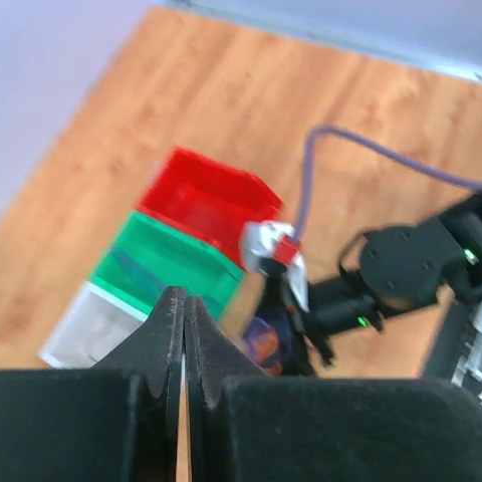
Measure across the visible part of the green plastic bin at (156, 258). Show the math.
Real size ≈ 18.2 cm
Edges: (115, 242), (224, 307)
Size in pixels = √((224 − 115)² + (307 − 242)²) = 127 px
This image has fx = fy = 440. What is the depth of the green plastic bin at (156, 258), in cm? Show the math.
Distance = focal length × real size / size in pixels = 440 × 18.2 / 127 = 63.1 cm
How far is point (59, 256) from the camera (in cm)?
72.3
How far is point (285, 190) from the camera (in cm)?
68.2
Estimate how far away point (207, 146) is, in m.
0.744
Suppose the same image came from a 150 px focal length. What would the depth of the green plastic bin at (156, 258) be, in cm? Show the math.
Distance = focal length × real size / size in pixels = 150 × 18.2 / 127 = 21.5 cm
